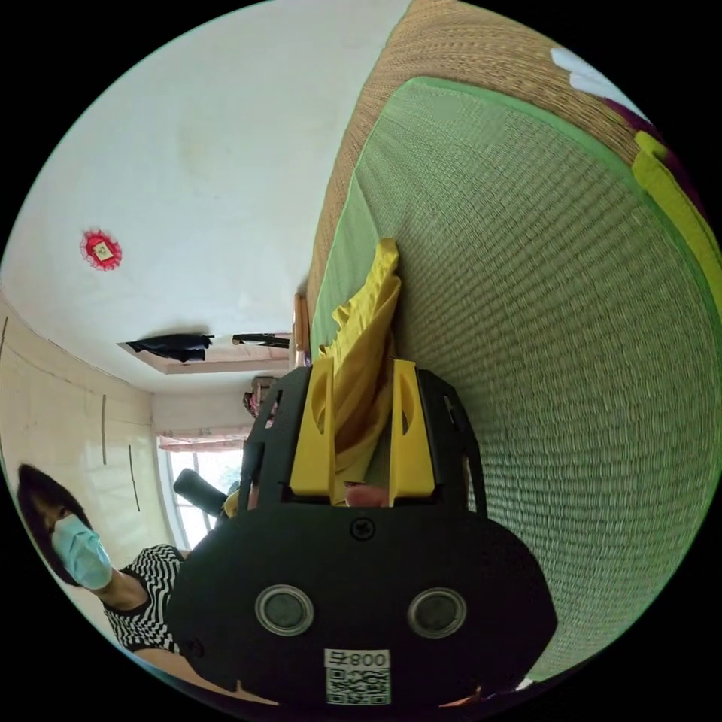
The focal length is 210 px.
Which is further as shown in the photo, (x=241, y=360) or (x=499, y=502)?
(x=241, y=360)

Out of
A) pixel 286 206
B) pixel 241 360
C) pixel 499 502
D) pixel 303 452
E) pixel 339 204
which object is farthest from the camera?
pixel 241 360

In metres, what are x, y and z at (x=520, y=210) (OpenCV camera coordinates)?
(0.089, -0.090, 0.081)

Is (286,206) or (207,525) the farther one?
(207,525)

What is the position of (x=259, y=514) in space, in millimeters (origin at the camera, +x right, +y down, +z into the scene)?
(-29, 40, 46)

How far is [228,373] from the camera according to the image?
2.34 meters

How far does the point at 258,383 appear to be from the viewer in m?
2.62

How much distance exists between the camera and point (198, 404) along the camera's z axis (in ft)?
9.41

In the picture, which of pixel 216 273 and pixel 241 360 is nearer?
pixel 216 273

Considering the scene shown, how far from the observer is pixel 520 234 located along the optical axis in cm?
8.7

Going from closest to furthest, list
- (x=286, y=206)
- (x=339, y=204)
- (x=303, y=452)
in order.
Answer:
(x=303, y=452), (x=339, y=204), (x=286, y=206)

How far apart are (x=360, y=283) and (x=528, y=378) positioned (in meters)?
0.30

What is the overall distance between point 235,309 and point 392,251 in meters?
1.36

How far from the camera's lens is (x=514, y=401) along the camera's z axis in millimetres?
103

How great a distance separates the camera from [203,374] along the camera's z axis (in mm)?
2220

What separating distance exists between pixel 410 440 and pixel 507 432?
0.07 metres

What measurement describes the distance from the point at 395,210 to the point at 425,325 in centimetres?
15.5

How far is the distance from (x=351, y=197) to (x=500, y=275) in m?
0.40

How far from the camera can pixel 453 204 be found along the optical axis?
0.13 meters

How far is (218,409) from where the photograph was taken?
2967 millimetres

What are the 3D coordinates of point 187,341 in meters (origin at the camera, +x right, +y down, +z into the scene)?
(-1.388, -0.207, 1.315)

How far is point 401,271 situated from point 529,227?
5.63 inches

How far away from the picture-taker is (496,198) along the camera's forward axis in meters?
0.09
